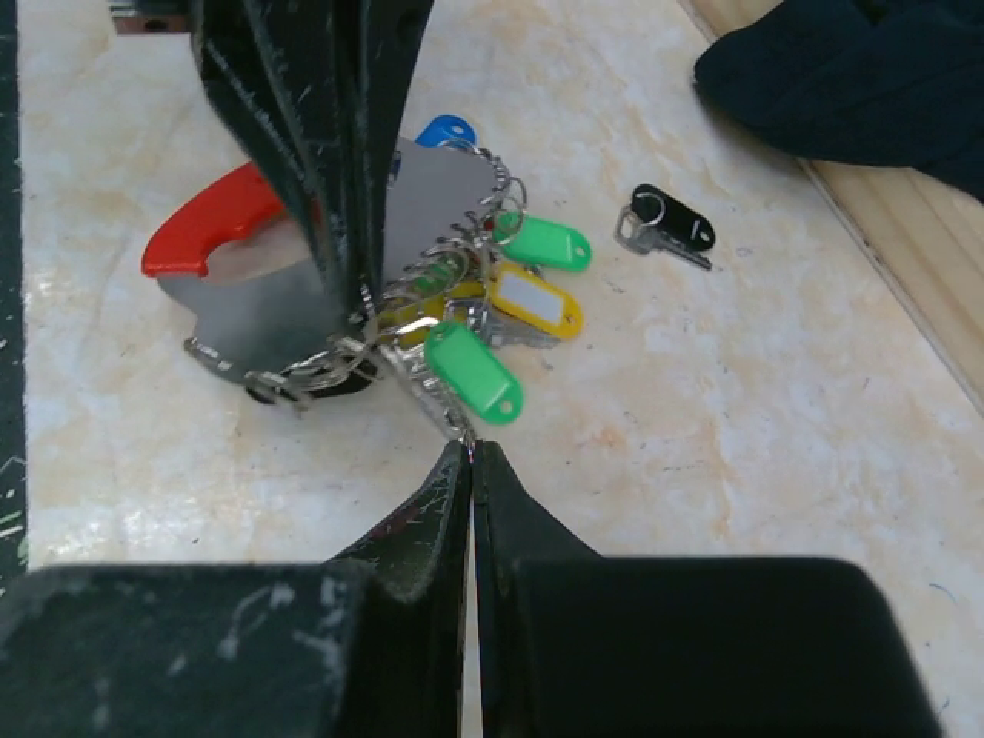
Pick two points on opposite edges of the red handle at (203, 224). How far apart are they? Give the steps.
Physical size ≈ 1.9 cm
Edges: (186, 203), (219, 245)
Apparent size = √((219 - 186)² + (245 - 203)²) = 53 px
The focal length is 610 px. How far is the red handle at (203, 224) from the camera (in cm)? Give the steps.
Distance = focal length · physical size / apparent size = 610 · 1.9 / 53 = 21.9 cm
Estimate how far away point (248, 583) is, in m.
0.033
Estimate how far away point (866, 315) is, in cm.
31.8
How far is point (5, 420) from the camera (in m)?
0.205
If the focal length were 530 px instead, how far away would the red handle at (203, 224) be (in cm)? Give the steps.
Distance = focal length · physical size / apparent size = 530 · 1.9 / 53 = 19.0 cm
